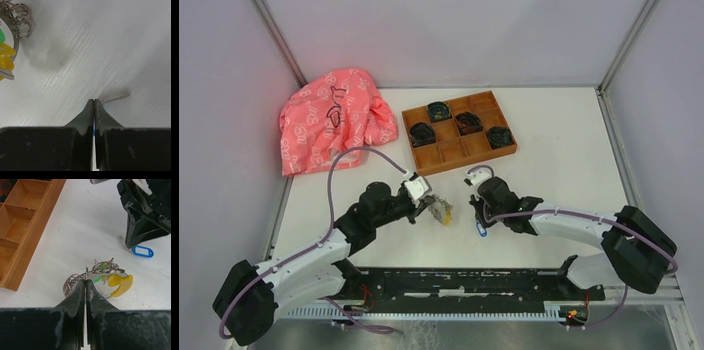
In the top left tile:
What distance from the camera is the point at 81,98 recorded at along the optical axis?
0.176 metres

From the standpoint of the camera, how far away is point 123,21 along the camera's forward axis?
15.1 cm

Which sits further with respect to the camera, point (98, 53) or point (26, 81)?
point (26, 81)

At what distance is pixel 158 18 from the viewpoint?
0.471ft

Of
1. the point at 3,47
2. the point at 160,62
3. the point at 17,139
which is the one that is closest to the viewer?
the point at 17,139

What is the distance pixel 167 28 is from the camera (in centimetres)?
14.4

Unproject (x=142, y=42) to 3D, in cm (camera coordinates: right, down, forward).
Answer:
(6.5, -4.8, 15.1)

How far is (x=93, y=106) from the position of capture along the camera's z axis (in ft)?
0.396

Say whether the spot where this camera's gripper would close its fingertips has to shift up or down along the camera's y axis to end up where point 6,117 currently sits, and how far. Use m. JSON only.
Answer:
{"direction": "down", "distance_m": 0.027}

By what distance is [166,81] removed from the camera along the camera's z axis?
0.505 ft

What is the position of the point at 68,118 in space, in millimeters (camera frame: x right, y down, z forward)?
(-22, 43, 184)

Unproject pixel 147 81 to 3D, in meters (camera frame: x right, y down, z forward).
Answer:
(0.073, -0.004, 0.158)

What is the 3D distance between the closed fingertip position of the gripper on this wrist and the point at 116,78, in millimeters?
41

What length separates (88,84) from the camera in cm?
17.1

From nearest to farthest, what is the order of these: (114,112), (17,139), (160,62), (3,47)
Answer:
(17,139) → (3,47) → (160,62) → (114,112)

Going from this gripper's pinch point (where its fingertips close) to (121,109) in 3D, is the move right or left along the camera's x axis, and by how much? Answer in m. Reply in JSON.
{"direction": "right", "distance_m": 0.035}

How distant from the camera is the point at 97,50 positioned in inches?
6.36

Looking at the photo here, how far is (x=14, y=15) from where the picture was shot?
6.62 inches

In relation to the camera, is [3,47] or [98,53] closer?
[3,47]

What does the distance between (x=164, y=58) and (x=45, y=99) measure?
15.3cm

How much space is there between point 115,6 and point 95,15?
0.080 feet

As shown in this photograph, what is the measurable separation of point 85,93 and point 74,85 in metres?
0.016

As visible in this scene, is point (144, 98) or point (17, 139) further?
point (144, 98)

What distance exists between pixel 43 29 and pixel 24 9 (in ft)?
0.101

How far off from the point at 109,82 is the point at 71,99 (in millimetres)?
52

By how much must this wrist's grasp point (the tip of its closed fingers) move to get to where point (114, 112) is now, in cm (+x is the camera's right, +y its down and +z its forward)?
(2.6, 1.6, 2.3)

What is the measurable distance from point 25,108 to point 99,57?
12.0 cm
